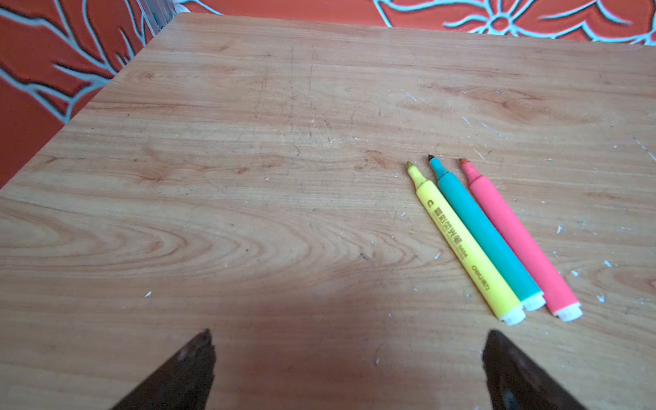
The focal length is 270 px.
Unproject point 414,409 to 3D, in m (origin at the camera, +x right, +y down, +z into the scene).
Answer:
(0.045, 0.097, 0.140)

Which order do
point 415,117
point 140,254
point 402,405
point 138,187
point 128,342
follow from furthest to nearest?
point 415,117, point 138,187, point 140,254, point 128,342, point 402,405

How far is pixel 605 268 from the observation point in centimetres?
17.4

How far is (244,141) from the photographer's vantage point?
0.250m

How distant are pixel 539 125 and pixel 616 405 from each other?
217mm

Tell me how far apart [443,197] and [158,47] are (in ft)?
1.236

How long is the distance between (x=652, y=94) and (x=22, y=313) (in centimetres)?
58.2

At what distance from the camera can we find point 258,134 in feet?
0.836

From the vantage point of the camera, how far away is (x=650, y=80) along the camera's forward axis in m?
0.290

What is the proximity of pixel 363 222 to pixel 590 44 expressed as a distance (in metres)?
0.423

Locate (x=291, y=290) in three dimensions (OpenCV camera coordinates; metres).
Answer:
(-0.022, 0.050, 0.175)

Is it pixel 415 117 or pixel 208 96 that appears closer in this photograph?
pixel 415 117

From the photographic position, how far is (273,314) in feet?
0.550

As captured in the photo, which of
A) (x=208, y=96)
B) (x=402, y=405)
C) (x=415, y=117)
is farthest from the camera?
(x=208, y=96)

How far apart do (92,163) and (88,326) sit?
0.440 feet

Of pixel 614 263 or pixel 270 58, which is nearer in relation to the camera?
pixel 614 263

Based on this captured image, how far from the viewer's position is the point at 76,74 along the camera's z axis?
325mm

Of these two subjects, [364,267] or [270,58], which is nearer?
[364,267]

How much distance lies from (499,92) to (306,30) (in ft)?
0.850

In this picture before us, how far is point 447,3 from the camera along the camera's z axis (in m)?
0.366

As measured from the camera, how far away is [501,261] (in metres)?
0.167

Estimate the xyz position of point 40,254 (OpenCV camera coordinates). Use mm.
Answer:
(-190, 30, 195)

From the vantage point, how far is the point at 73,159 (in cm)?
24.2
